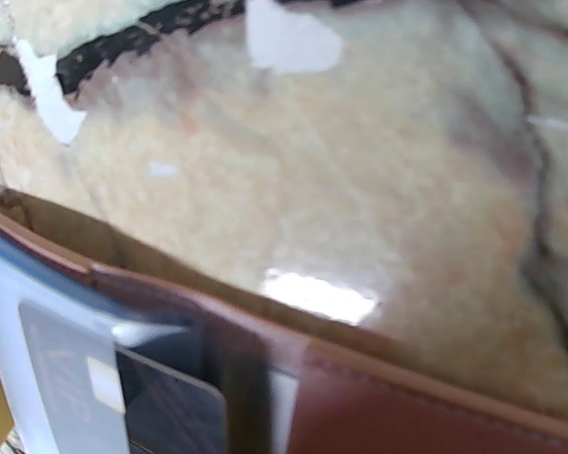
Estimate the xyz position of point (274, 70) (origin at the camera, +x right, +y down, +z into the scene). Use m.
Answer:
(-0.001, -0.022, 0.067)

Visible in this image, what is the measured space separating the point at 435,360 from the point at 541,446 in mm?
21

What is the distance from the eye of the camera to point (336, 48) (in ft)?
0.20

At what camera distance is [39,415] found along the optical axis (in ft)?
0.35

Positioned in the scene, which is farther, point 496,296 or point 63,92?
point 63,92

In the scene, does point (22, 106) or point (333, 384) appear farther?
point (22, 106)

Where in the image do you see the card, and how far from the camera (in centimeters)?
(164, 410), 8.2 centimeters

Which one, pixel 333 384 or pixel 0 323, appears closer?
pixel 333 384

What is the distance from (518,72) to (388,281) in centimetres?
3.3

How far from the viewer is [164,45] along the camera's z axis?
75 millimetres

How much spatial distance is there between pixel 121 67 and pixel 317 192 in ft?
0.14

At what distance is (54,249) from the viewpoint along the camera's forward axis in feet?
0.31

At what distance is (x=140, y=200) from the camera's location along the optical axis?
0.09 metres

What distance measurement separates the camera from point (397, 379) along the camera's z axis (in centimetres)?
6.8

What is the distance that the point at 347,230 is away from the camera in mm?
69

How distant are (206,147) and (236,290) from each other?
0.02 metres

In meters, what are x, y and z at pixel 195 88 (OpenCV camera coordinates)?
(-0.014, -0.022, 0.075)

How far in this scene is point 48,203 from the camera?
0.335ft
